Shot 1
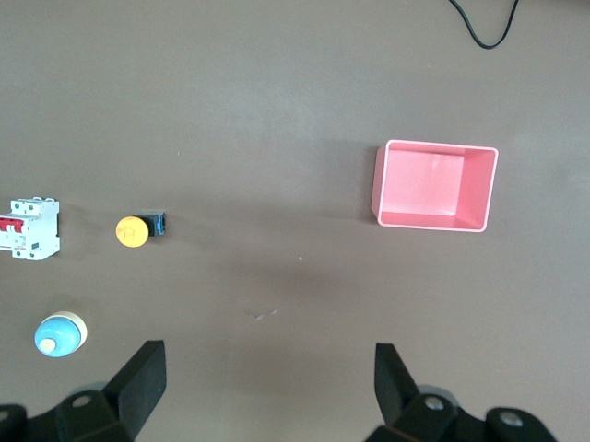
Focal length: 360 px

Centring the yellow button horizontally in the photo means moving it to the right.
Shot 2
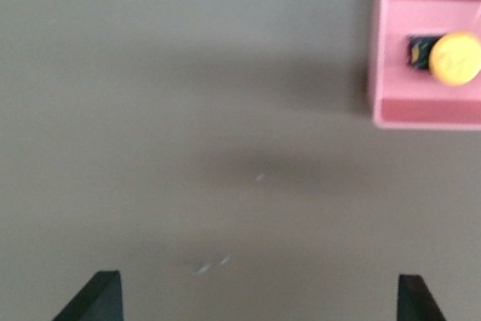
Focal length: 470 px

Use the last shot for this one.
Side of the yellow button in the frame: right.
